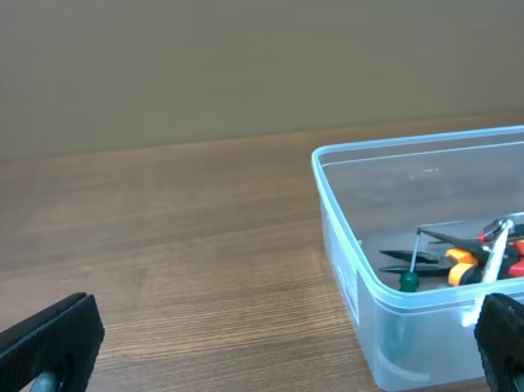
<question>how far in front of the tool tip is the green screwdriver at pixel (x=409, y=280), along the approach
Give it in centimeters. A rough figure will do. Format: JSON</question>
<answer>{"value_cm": 17}</answer>
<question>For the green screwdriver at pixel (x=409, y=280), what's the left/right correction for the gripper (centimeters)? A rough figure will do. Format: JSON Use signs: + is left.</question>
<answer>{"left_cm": -9}</answer>
